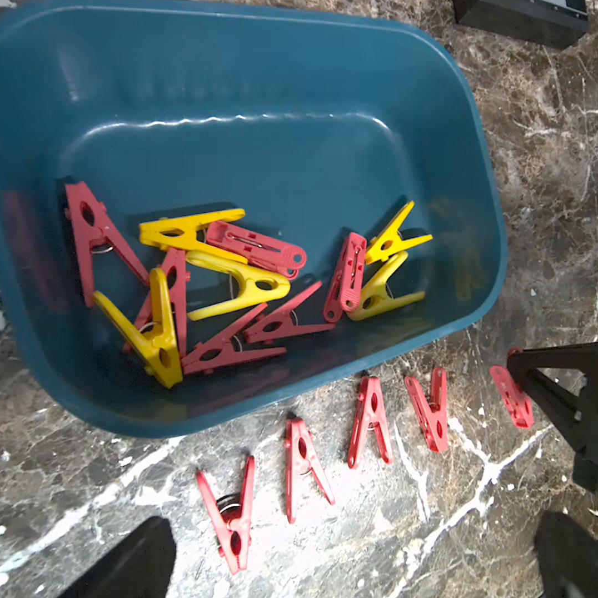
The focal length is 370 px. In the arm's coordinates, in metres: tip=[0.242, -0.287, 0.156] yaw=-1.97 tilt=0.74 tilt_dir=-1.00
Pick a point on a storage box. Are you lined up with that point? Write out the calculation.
Storage box: pixel (16, 110)
Where the gripper would land if lowered vertically: (241, 437)
Error right in the picture ≈ -0.102 m
Error up in the picture ≈ 0.135 m
Picture right, in the arm's axes = (cos(yaw), sin(yaw)) = (cos(-1.97), sin(-1.97)) = (-0.389, -0.921)
Picture up, in the arm's axes = (-sin(yaw), cos(yaw)) = (0.921, -0.389)
Move = error right × picture right + error up × picture up = -0.102 × (-0.389, -0.921) + 0.135 × (0.921, -0.389) = (0.164, 0.041) m
New position = tip + move = (0.242, -0.287) + (0.164, 0.041) = (0.406, -0.246) m
Length of the move = √(0.164² + 0.041²) = 0.169 m
Lined up (within 0.02 m)? 0.169 ≥ 0.02, so no
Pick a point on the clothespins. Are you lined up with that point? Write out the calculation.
Clothespins: pixel (262, 286)
Where the gripper would land if lowered vertically: (241, 437)
Error right in the picture ≈ 0.007 m
Error up in the picture ≈ 0.083 m
Picture right, in the arm's axes = (cos(yaw), sin(yaw)) = (cos(-1.97), sin(-1.97)) = (-0.389, -0.921)
Picture up, in the arm's axes = (-sin(yaw), cos(yaw)) = (0.921, -0.389)
Move = error right × picture right + error up × picture up = 0.007 × (-0.389, -0.921) + 0.083 × (0.921, -0.389) = (0.074, -0.039) m
New position = tip + move = (0.242, -0.287) + (0.074, -0.039) = (0.316, -0.326) m
Length of the move = √(0.074² + (-0.039)²) = 0.084 m
Lined up (within 0.02 m)? 0.084 ≥ 0.02, so no
